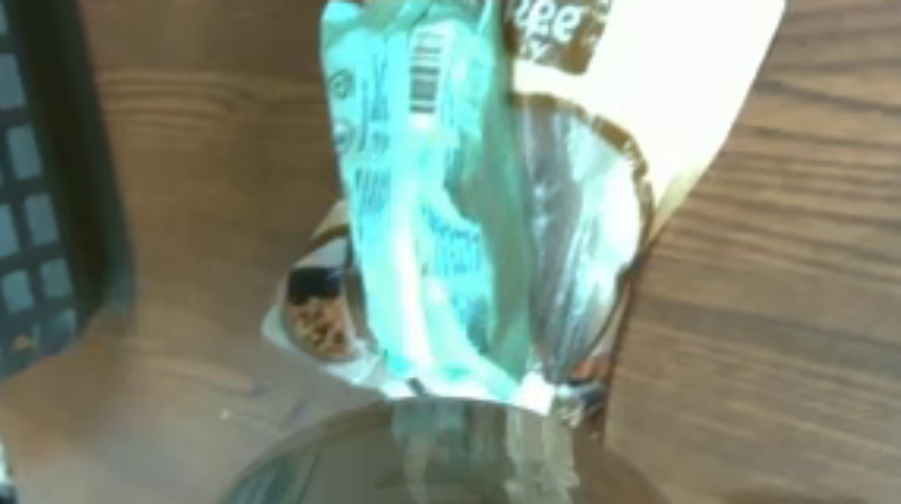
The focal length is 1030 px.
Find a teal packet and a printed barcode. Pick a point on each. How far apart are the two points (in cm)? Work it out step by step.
Teal packet: at (433, 177), depth ≈ 30.5 cm
Printed barcode: at (426, 42), depth ≈ 29.9 cm
Offset across the image ≈ 3.9 cm
Depth offset = 30.5 − 29.9 = 0.6 cm
Distance = √(offset across the image² + depth offset²) = √(3.9² + 0.6²) = 3.9 cm
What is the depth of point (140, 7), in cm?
50.4
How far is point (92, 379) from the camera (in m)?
0.713
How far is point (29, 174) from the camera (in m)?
0.537
